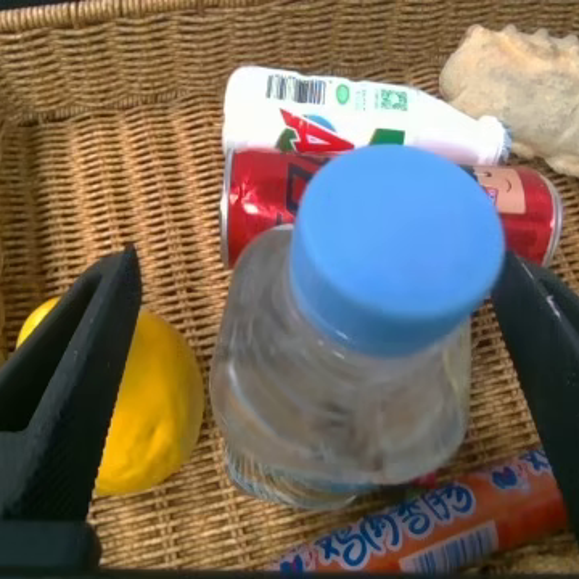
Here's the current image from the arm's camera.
If this photo were flipped vertically, which side would the pale blue cap at (399, 235) be on, right or left?
Right
If the bottle at (299, 113) and the pale blue cap at (399, 235) were slid sideways until both sat on one line of sight from the camera, which would be hidden behind the other, the pale blue cap at (399, 235) or the bottle at (299, 113)?
The bottle
If pixel rows were numbered from the bottom of the photo upward, which of the bottle at (299, 113) or the pale blue cap at (399, 235) would sit on a higher-numbered row?
The bottle
